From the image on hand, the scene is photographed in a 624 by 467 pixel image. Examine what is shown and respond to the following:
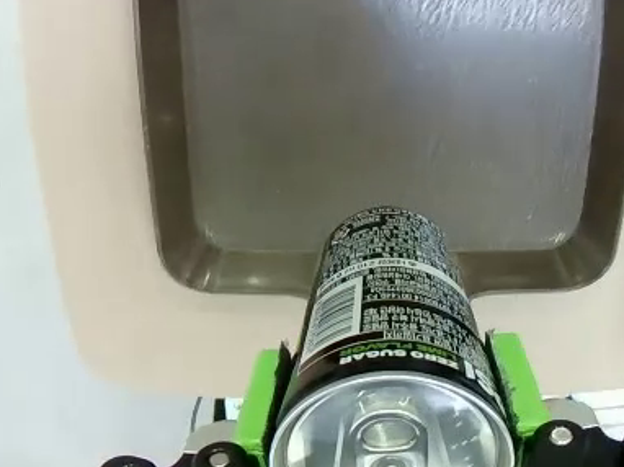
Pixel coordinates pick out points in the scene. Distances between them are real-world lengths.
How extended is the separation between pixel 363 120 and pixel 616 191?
172 millimetres

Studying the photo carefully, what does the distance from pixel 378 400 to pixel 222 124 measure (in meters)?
0.248

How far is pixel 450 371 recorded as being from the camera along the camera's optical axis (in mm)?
129

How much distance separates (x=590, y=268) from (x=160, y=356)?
12.20 inches

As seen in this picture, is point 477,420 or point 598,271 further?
point 598,271

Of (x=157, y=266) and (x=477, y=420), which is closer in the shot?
(x=477, y=420)

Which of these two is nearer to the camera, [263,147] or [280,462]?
[280,462]

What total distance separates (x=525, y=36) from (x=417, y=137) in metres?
0.092

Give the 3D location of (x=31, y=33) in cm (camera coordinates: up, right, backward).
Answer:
(12.0, -17.2, -32.0)

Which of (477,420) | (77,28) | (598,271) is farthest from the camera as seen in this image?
(598,271)

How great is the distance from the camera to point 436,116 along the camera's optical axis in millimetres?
348

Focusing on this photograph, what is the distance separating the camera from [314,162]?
14.08 inches

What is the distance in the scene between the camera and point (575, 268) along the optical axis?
0.385m

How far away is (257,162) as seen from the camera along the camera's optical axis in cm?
35.6

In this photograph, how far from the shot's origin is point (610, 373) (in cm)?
43.0

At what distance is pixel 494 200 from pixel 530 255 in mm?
52

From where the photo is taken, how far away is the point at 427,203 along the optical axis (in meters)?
0.372

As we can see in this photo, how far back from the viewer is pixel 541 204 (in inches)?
14.82

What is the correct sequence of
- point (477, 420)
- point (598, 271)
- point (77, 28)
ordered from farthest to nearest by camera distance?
point (598, 271) > point (77, 28) > point (477, 420)

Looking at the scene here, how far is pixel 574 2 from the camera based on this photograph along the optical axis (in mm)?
323

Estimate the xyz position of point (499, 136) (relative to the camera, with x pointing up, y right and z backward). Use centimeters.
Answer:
(6.0, 11.7, -35.5)

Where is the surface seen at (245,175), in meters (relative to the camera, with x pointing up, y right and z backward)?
(0.035, -0.041, -0.359)
